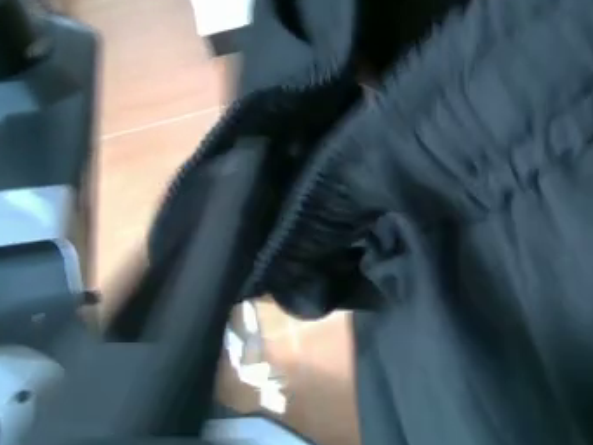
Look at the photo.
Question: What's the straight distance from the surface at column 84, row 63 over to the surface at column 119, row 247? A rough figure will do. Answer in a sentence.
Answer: They're about 1.1 m apart.

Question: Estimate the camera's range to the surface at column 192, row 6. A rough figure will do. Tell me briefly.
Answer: Roughly 2.2 m from the viewpoint.

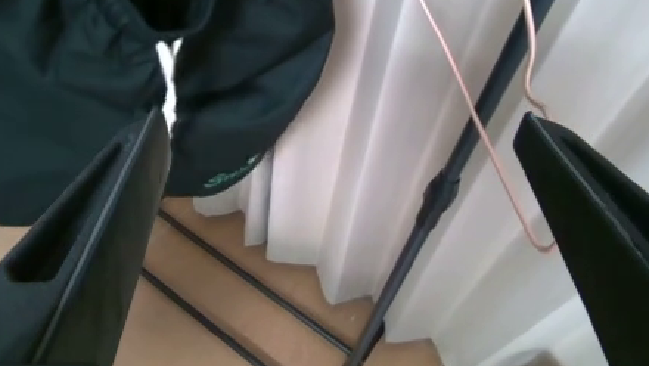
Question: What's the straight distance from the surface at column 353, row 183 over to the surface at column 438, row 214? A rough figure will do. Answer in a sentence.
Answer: They're about 0.4 m apart.

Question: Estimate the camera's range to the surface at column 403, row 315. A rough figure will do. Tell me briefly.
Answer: Roughly 1.1 m from the viewpoint.

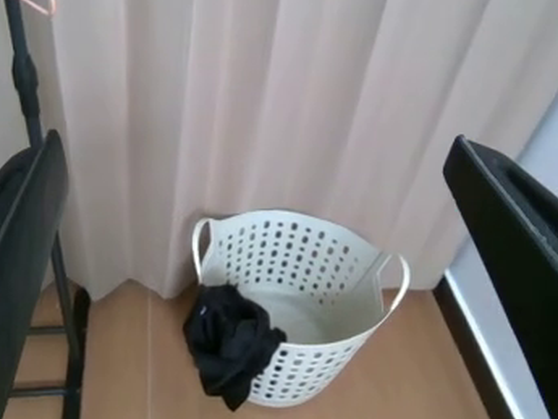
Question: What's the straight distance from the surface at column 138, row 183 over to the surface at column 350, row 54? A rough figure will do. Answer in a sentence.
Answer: They're about 0.5 m apart.

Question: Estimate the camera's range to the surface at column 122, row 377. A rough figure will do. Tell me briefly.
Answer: Roughly 1.2 m from the viewpoint.

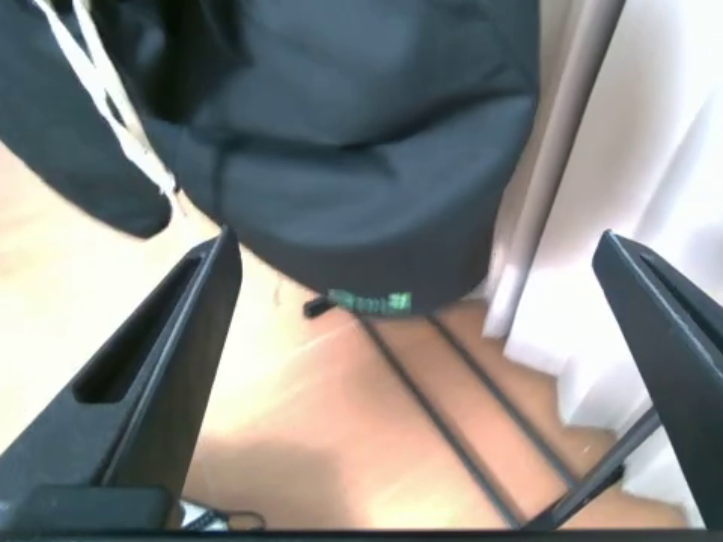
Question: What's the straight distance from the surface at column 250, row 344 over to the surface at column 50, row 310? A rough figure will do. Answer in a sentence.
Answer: They're about 0.6 m apart.

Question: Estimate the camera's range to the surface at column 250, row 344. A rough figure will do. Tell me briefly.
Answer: Roughly 1.3 m from the viewpoint.

